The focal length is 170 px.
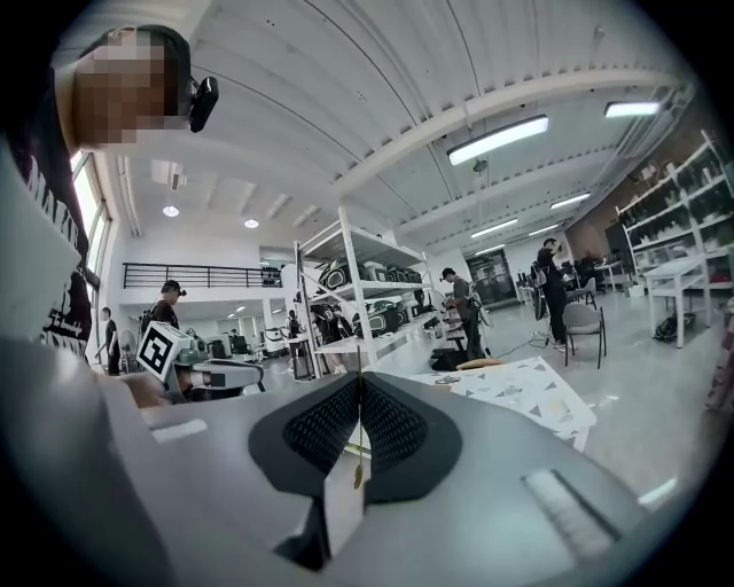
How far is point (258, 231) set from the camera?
6.176 m

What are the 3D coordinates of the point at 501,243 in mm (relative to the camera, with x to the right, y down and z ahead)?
(4166, -1403, 4394)

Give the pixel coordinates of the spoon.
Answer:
(358, 477)

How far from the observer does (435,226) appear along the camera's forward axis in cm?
388.2

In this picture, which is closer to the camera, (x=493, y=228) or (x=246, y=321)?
(x=493, y=228)

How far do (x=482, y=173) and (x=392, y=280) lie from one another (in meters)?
2.355

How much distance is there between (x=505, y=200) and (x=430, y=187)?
2.111 metres

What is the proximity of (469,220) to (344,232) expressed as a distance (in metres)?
4.060

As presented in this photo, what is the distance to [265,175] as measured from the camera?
4.542ft

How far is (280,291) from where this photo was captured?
281.86 inches

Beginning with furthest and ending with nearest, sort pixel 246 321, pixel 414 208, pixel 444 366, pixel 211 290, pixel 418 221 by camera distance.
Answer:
pixel 246 321
pixel 211 290
pixel 418 221
pixel 414 208
pixel 444 366

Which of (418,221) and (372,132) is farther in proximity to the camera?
(418,221)

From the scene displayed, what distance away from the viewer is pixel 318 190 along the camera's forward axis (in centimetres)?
181.8

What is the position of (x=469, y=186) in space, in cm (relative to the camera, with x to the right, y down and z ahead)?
(178.5, -176.8, 244.0)

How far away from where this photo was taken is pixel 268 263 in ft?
24.259

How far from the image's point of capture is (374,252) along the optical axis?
1.822m

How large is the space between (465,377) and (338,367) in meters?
2.085

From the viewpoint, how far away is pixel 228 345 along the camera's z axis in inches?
62.76
